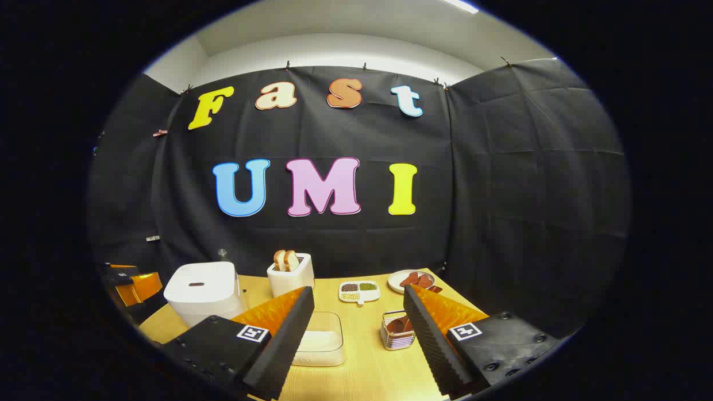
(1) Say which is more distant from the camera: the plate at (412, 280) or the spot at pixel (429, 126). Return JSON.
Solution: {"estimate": "spot at pixel (429, 126)"}
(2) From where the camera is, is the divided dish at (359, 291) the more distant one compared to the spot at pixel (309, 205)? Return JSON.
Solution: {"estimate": false}
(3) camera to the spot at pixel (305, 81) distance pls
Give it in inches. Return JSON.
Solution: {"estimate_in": 32}
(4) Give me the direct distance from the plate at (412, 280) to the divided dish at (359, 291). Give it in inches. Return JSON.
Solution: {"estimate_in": 9}
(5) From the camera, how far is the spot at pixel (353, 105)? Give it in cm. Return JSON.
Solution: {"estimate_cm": 90}
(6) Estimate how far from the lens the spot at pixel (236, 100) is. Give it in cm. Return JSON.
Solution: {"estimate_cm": 69}
